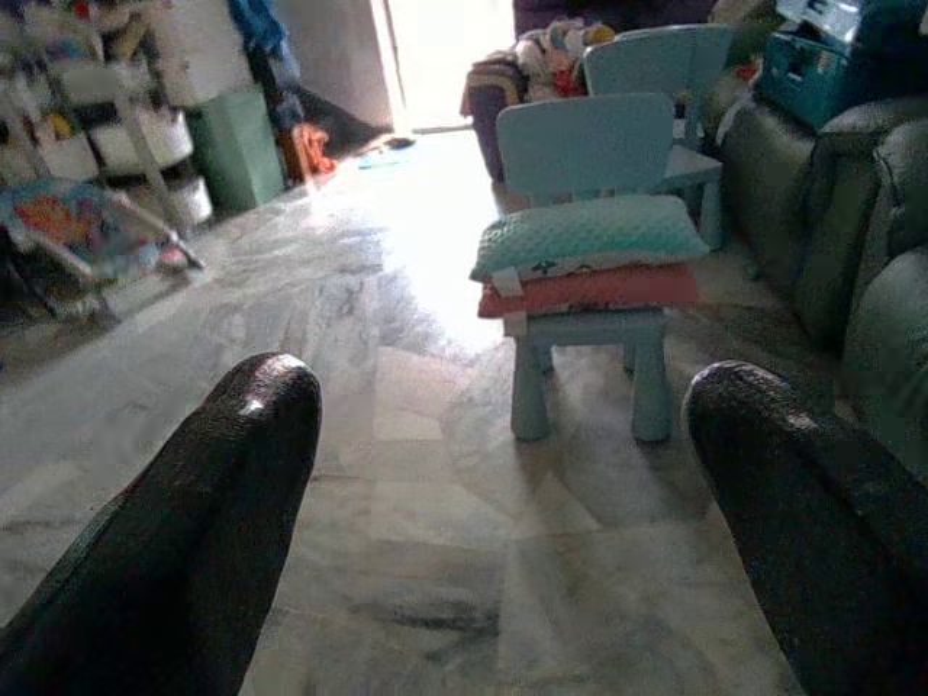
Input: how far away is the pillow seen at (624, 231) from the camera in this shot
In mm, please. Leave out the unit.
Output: 1108
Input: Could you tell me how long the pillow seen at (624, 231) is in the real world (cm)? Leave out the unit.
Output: 40.7
